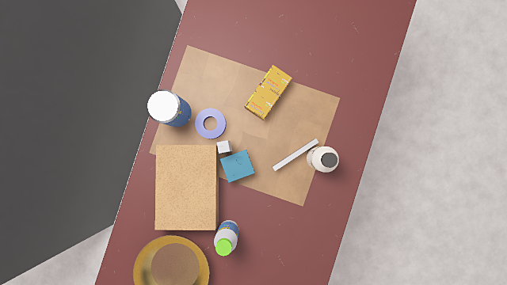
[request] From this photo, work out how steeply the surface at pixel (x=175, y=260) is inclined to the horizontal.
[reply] 0°
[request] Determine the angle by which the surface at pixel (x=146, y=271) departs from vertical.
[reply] 51°
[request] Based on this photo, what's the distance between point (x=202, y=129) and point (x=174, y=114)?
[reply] 11.2 cm
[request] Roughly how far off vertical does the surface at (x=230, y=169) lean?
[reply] 89°
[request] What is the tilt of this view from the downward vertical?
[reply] 1°
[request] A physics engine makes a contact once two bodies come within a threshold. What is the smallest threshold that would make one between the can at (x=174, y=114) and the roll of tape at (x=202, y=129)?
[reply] 1.5 cm
